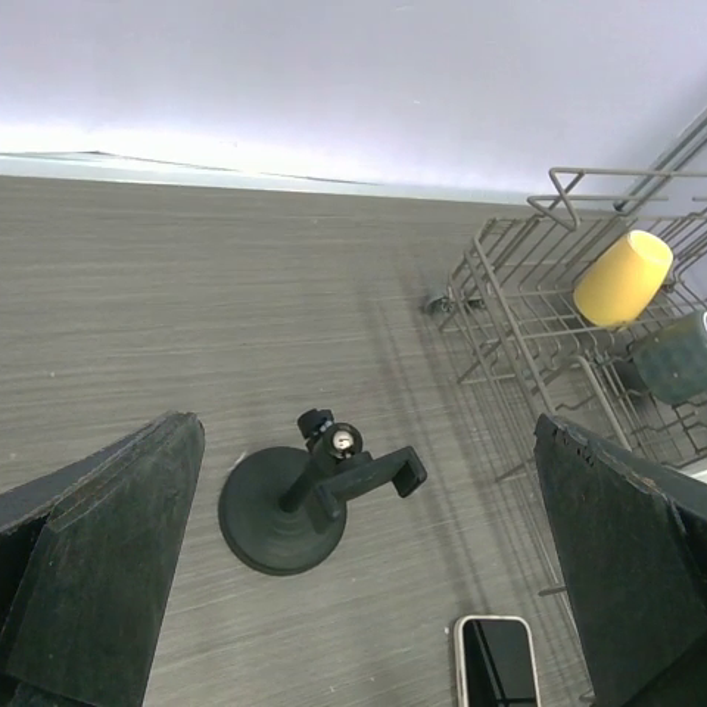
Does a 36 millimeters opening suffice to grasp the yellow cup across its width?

No.

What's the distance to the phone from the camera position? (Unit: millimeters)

505 millimeters.

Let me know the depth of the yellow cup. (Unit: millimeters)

662 millimeters.

